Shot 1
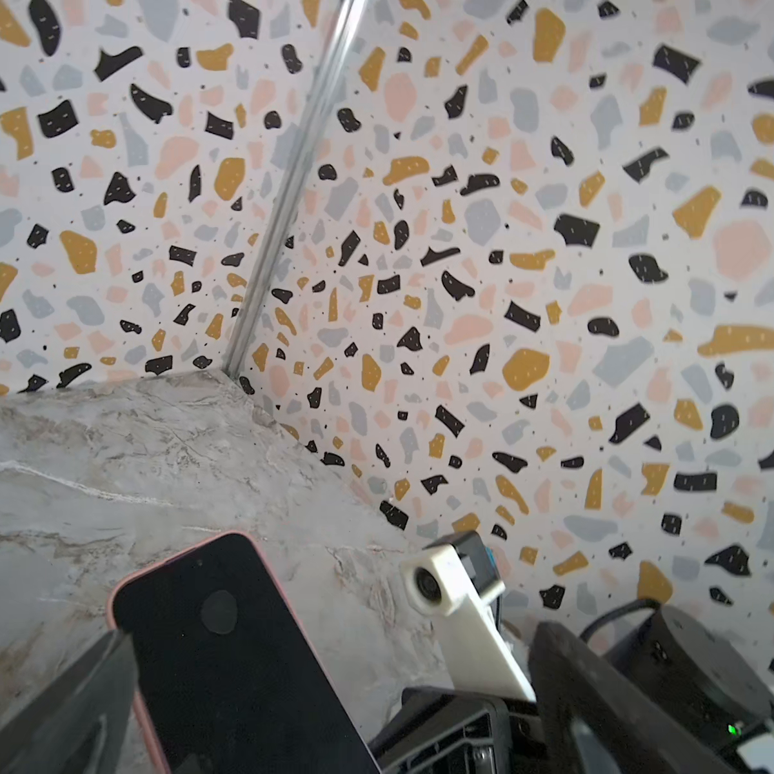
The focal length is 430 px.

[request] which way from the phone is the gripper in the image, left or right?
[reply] right
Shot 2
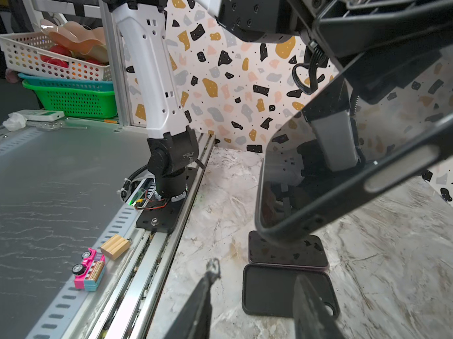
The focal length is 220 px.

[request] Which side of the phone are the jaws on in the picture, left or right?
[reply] left
